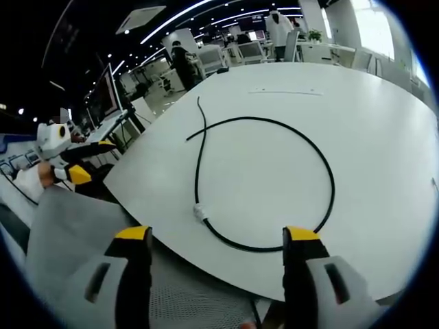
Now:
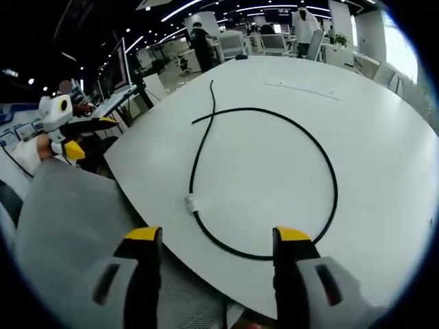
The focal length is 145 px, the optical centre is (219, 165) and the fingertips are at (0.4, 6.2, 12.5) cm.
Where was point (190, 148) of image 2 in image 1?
[188, 163]
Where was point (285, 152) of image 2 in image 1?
[279, 153]
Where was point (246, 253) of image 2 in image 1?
[258, 247]
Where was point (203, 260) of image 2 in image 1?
[219, 261]
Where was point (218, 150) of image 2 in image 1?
[216, 161]
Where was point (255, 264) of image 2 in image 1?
[268, 256]
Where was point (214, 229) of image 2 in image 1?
[225, 232]
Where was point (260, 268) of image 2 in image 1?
[273, 259]
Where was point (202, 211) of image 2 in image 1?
[211, 217]
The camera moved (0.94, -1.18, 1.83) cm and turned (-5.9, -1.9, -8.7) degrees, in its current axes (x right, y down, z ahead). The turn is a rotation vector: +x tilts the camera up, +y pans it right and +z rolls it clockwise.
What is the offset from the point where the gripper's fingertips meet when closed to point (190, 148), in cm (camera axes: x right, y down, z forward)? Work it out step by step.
Same point in image 1: (188, 163)
Lens distortion: small
With the camera's turn undone = (188, 163) rotated by (5.9, 1.9, 8.7) degrees = (195, 144)
Disparity in x = 195 - 190 = 5 px, too small to triangulate
Depth by eye ≈ 33.1 cm
Right of the camera ≈ -6.8 cm
Down from the camera ≈ -4.0 cm
From the fingertips = (right, down, depth) - fingertips = (-6.8, -4.0, 33.1) - (0.4, 6.2, 12.5) = (-7.2, -10.2, 20.6) cm
Between the fingers? no
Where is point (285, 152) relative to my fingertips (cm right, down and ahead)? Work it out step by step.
Same point in image 1: (279, 153)
Lens distortion: small
With the camera's turn undone = (279, 153) rotated by (5.9, 1.9, 8.7) degrees = (288, 147)
Disparity in y = 147 - 152 = -5 px, too small to triangulate
Depth by eye ≈ 25.3 cm
Right of the camera ≈ 12.4 cm
Down from the camera ≈ -2.5 cm
From the fingertips = (right, down, depth) - fingertips = (12.4, -2.5, 25.3) - (0.4, 6.2, 12.5) = (12.0, -8.7, 12.8) cm
Between the fingers? no
